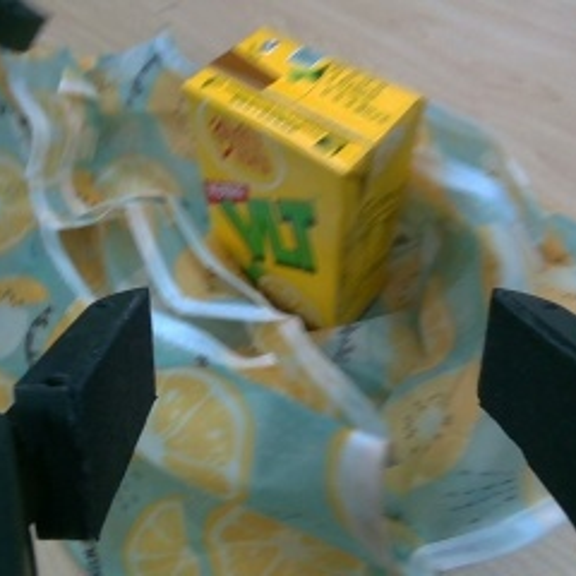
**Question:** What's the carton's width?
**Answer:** 78 millimetres

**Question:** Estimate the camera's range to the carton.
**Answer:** 148 millimetres

